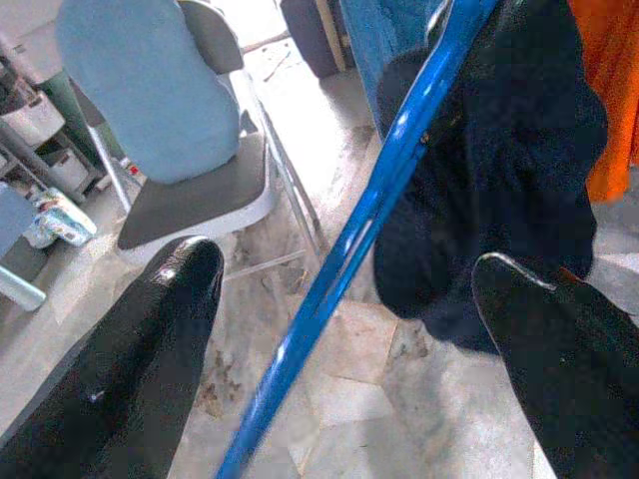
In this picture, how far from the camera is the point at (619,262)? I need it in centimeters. 92.0 centimeters
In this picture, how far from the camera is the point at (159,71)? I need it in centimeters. 86.4 centimeters
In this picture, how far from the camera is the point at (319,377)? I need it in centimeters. 95.4 centimeters
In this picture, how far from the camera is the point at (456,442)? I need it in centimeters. 77.7 centimeters
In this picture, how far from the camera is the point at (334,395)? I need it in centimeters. 91.3 centimeters
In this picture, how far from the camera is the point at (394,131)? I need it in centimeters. 16.3 centimeters
